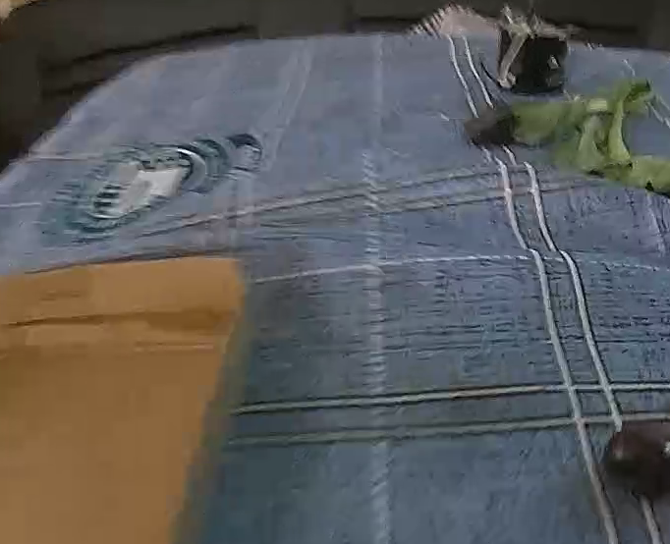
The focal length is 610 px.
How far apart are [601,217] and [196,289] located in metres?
0.20

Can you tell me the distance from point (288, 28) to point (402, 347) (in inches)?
46.02

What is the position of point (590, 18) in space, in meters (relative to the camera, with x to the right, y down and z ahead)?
(0.492, -0.574, 1.138)

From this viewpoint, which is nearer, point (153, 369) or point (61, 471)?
point (61, 471)

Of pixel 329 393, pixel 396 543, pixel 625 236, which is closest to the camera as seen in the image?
pixel 396 543

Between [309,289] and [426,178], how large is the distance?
11.1cm

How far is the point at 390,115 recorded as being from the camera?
438mm

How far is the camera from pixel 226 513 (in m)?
0.18

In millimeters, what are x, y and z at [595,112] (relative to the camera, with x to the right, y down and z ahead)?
(179, -125, 403)

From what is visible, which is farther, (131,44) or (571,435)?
(131,44)

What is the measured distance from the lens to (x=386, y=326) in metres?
0.25

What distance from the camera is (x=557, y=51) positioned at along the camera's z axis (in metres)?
0.45

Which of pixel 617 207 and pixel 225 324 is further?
pixel 617 207

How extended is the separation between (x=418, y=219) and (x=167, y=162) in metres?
0.20

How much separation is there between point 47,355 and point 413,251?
0.17 meters

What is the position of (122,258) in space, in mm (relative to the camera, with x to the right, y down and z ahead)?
(-116, -12, 316)

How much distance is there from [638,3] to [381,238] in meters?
1.17

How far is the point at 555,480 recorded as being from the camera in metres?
0.18

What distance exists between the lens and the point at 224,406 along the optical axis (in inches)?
7.76

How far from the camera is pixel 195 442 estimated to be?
163mm

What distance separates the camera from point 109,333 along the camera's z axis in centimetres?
25.2

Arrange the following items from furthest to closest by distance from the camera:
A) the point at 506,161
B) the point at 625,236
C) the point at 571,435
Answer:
1. the point at 506,161
2. the point at 625,236
3. the point at 571,435

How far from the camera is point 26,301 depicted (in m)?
0.26
